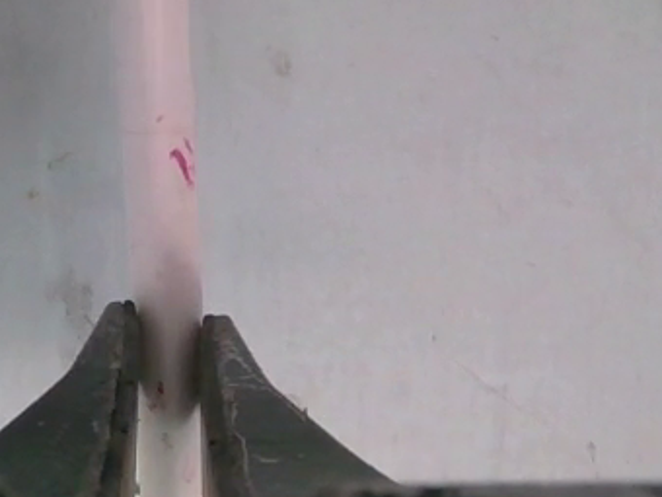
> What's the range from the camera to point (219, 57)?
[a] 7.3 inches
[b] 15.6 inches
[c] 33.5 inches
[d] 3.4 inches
[a]
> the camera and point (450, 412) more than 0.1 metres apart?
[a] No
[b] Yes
[b]
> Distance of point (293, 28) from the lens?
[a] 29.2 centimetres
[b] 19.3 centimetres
[b]
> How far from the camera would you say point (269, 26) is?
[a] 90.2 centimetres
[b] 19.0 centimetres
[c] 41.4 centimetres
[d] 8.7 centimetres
[b]
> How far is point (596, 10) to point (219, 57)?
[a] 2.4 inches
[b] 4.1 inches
[b]
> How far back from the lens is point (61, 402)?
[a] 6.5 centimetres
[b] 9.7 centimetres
[b]
